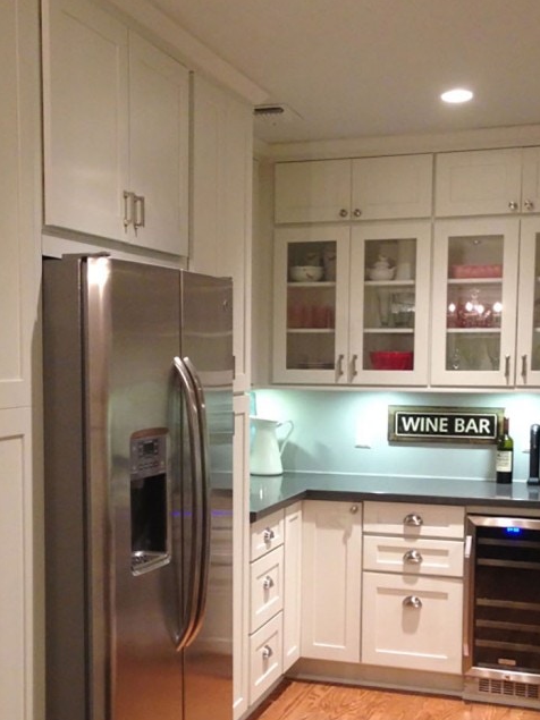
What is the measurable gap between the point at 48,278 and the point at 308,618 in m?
2.61

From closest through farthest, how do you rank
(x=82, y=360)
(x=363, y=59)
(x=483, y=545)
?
1. (x=82, y=360)
2. (x=363, y=59)
3. (x=483, y=545)

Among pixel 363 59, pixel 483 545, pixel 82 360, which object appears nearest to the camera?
pixel 82 360

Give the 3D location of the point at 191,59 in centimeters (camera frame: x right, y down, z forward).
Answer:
(-26, -98, 329)

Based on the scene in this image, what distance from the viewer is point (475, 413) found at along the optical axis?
4904mm

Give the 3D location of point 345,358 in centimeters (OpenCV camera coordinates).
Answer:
(36, 0, 479)

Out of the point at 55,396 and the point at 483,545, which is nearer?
the point at 55,396

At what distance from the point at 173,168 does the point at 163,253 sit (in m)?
0.28

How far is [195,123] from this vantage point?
11.1 feet

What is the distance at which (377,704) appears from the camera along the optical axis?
170 inches

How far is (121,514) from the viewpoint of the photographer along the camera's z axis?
2441 mm

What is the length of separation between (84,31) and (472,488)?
2.84 m

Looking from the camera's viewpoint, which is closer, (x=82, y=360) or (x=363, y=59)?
(x=82, y=360)

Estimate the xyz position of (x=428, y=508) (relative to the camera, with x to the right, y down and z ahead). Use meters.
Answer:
(0.71, 0.67, 4.38)

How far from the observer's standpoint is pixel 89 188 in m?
2.66

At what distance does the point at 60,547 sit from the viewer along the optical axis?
2447mm

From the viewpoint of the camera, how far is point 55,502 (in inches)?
96.7

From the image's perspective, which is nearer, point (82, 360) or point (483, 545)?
point (82, 360)

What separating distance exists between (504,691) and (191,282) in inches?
102

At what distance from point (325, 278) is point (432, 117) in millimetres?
923

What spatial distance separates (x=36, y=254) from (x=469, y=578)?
2.67 m

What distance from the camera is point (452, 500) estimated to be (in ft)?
14.2

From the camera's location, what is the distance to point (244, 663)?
3.78m
